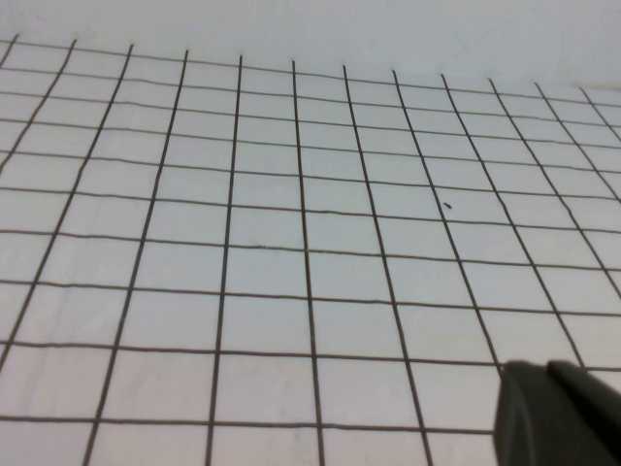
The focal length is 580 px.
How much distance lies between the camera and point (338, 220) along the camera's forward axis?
41.3cm

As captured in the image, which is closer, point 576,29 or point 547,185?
point 547,185

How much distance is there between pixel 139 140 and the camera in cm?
45.1

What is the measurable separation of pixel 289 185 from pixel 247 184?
31mm

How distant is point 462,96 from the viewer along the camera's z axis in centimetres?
58.5

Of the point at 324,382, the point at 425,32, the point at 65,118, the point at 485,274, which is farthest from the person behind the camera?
the point at 425,32

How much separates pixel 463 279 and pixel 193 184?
0.198 metres

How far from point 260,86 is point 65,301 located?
287mm

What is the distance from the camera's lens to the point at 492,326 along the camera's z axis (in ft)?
1.201

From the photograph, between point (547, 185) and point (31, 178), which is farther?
point (547, 185)

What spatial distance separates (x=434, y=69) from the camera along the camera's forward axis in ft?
1.985

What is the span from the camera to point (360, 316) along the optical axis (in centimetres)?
35.6

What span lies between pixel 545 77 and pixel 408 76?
0.155 m

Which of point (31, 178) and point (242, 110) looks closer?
point (31, 178)

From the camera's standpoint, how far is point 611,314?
1.282 feet

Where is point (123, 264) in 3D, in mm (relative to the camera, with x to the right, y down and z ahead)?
(-109, 15, 357)

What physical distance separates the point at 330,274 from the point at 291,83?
247mm

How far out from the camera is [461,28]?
574 millimetres

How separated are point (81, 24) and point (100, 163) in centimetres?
18.8

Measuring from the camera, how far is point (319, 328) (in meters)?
0.344

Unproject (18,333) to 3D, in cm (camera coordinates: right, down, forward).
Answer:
(-15.1, 5.0, 31.4)

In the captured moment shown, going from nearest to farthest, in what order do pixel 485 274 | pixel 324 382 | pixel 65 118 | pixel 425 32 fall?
pixel 324 382
pixel 485 274
pixel 65 118
pixel 425 32

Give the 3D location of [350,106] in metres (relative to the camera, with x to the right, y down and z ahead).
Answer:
(0.044, -0.123, 0.539)
